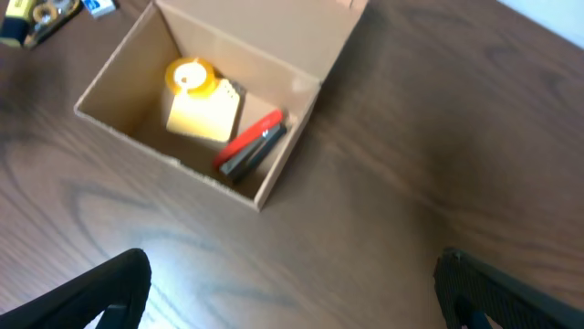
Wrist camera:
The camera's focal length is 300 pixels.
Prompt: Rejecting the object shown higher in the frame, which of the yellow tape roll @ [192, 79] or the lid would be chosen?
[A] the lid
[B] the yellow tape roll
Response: B

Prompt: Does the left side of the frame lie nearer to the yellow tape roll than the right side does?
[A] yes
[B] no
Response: A

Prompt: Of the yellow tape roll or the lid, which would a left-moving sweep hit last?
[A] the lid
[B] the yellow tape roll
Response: B

